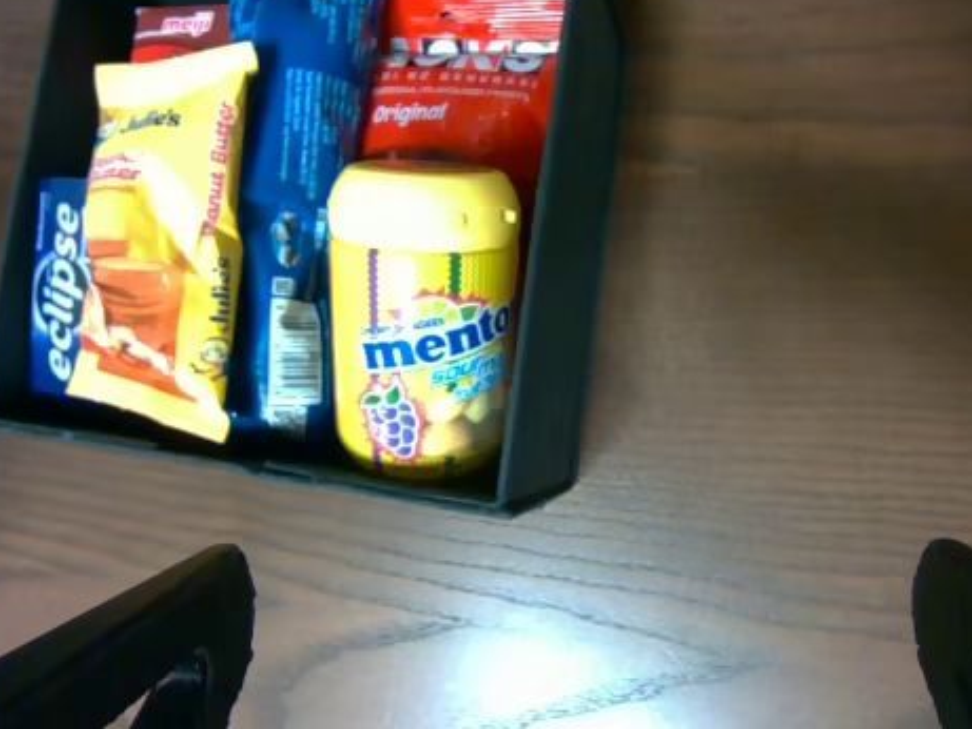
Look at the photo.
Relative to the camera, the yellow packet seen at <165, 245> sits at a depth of 208 mm.
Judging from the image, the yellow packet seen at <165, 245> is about 115 mm long.
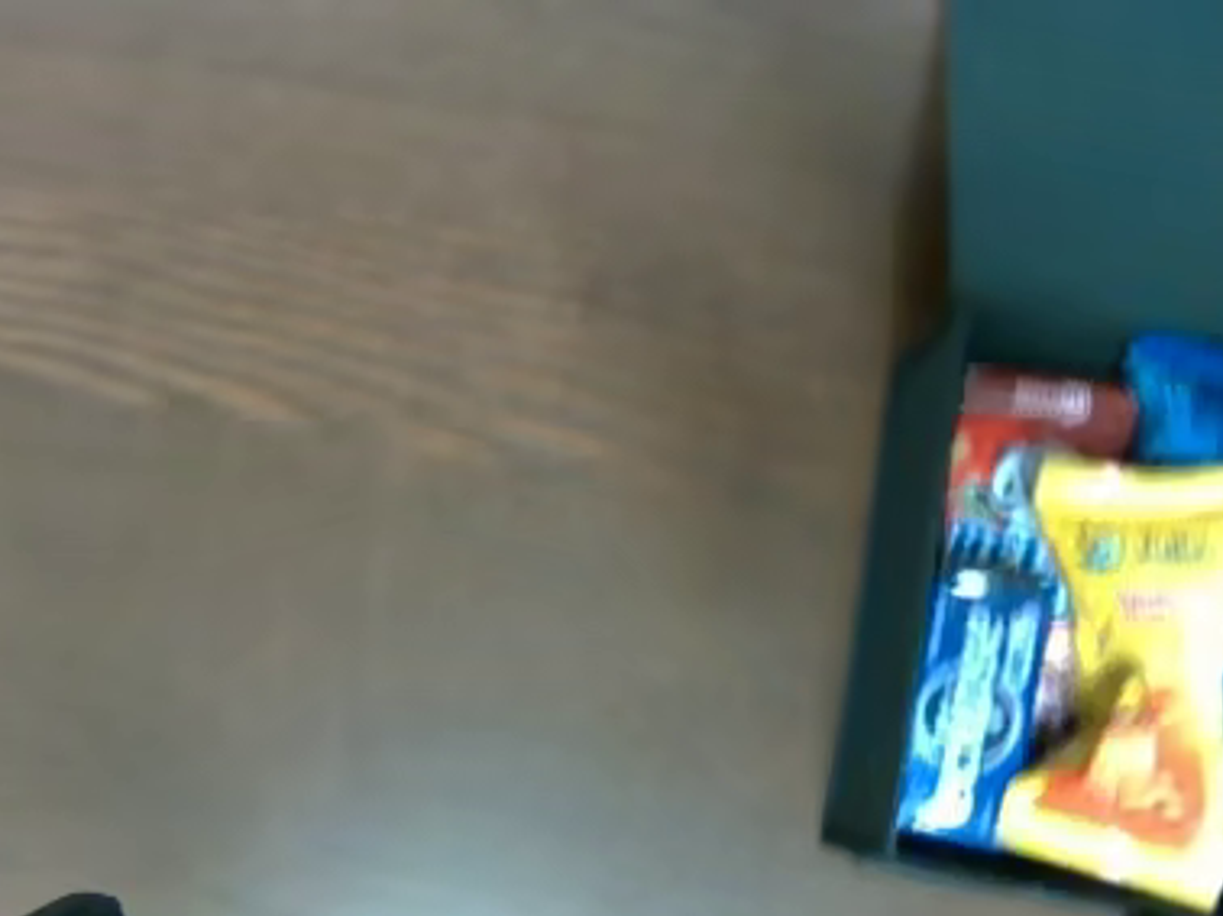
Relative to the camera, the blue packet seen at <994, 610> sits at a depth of 310 mm.
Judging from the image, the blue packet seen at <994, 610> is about 80 mm long.
